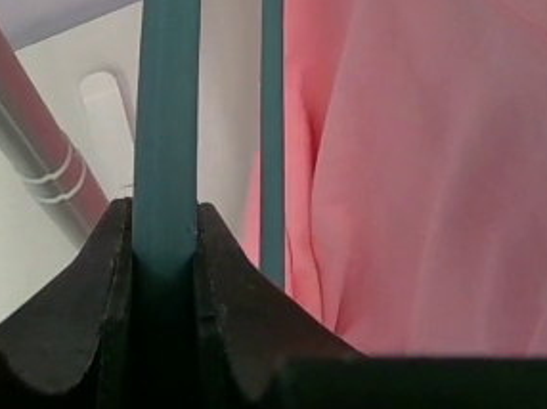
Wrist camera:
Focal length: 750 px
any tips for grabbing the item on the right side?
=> Pinch a fold of it gently and lift slowly so it doesn't snag.
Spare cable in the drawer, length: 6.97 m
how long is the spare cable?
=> 6.97 m
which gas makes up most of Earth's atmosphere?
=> Nitrogen
Is the spot at pixel (69, 354) nearer the camera than the spot at pixel (94, 190) is? True or false?
=> True.
Are the camera and the point located at (484, 140) more than 310 millimetres apart? True or false?
=> False.
Compute the depth of the spot at pixel (113, 192) in camera coordinates.
=> ~517 millimetres.
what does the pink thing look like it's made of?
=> It looks like soft, thin fabric.
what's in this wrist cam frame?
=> A close-up past dark gripper parts and two teal vertical bars, with pink fabric on the right and a pale surface with a pinkish-grey rod on the left.
How distant is the spot at pixel (69, 354) from the spot at pixel (113, 192)?
=> ~451 millimetres.
